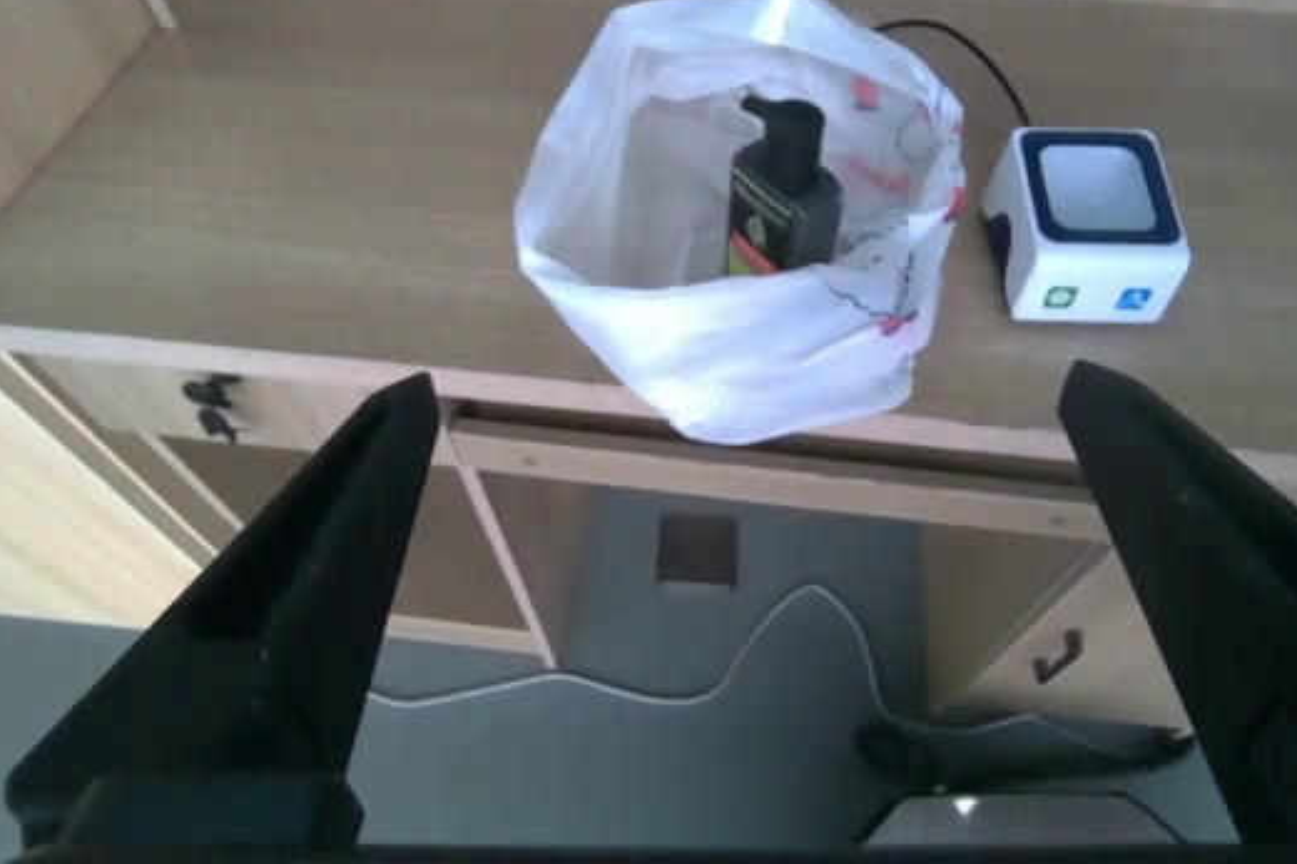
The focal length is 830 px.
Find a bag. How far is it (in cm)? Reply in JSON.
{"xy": [760, 354], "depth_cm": 42.2}
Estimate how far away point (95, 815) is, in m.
0.063
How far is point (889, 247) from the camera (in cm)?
47.9
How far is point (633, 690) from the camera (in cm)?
108.9
